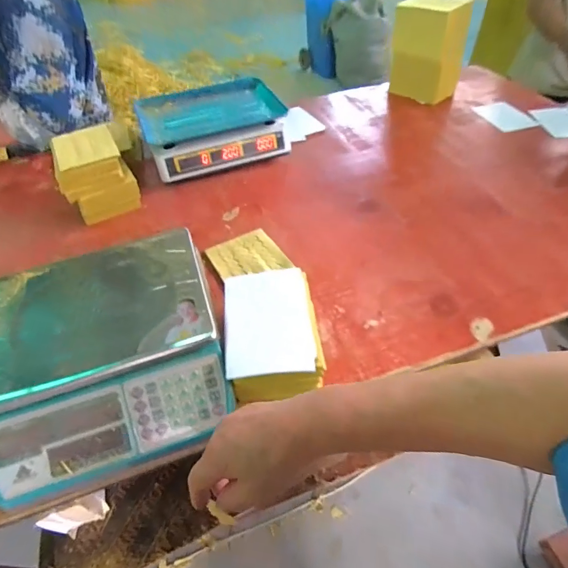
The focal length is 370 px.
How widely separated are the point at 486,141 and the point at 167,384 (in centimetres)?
92.1

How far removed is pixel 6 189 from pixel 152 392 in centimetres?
79.4

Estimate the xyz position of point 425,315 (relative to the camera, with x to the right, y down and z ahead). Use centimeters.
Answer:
(22.5, 5.0, 58.4)

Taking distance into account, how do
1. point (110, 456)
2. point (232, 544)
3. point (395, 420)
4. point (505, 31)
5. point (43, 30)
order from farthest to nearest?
point (505, 31), point (232, 544), point (43, 30), point (110, 456), point (395, 420)

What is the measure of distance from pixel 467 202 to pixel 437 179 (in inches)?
4.02

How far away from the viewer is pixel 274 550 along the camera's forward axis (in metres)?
1.109

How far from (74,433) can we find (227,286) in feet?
0.865

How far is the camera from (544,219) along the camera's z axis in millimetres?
697

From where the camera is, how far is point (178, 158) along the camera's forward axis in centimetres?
80.8

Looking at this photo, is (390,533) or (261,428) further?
(390,533)

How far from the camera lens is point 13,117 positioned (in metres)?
0.855

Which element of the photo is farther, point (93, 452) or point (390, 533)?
point (390, 533)

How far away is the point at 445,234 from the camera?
0.695m

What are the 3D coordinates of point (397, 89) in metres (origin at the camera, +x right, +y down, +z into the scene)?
(0.333, -0.572, 1.079)

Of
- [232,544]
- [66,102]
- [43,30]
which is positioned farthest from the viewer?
[232,544]

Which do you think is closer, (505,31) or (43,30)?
(43,30)

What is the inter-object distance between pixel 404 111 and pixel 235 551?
138.5cm

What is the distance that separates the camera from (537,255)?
2.131ft

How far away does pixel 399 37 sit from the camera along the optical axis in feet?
3.221

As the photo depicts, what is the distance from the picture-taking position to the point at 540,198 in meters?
0.737

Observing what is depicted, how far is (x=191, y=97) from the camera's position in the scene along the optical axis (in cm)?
94.1

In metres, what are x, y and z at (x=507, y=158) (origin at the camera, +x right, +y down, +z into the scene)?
(0.521, -0.293, 0.856)

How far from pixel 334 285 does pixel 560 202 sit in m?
0.500
